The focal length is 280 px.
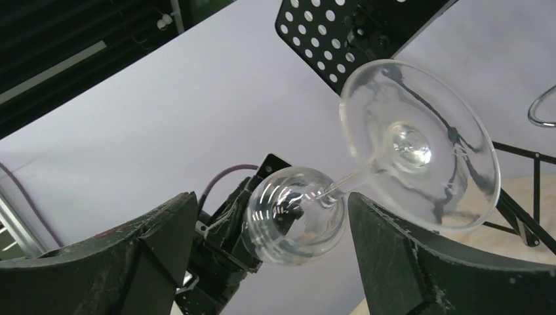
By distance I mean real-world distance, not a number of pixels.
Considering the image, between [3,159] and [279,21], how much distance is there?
79.2cm

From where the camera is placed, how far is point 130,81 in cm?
81.5

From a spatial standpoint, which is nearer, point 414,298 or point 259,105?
point 414,298

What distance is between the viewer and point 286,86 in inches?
34.92

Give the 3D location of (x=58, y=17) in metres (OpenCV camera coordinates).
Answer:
(-1.375, -0.888, 1.754)

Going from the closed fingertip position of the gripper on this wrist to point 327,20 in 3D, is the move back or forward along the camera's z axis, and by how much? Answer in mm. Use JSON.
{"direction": "forward", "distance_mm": 438}

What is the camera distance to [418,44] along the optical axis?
0.72 meters

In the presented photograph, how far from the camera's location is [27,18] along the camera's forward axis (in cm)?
164.5

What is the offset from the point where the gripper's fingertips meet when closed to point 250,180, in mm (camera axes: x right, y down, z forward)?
(-28, 4, 181)

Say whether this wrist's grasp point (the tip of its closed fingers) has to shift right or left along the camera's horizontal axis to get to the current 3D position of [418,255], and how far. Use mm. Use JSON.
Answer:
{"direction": "right", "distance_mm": 43}

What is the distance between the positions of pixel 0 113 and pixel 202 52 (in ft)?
7.19

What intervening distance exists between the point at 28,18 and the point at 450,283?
7.685 ft

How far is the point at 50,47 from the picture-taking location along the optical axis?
1896 millimetres

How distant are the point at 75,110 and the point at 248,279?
665 millimetres

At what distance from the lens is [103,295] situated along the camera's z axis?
2.73 inches

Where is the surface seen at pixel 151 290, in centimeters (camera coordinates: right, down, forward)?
(-4.3, 4.4, 9.5)

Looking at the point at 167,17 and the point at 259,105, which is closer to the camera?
the point at 259,105

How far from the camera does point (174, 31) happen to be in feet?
7.98

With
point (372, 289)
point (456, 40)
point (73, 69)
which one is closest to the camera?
point (372, 289)

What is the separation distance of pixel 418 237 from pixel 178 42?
3.035ft

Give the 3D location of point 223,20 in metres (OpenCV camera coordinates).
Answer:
(-0.174, -0.441, 0.894)

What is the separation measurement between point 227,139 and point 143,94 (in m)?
0.27

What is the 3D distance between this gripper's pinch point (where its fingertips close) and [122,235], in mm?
76

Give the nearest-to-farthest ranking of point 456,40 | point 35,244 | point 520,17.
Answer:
point 520,17 → point 456,40 → point 35,244

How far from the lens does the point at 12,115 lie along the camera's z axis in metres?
2.15

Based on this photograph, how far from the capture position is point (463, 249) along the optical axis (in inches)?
3.16
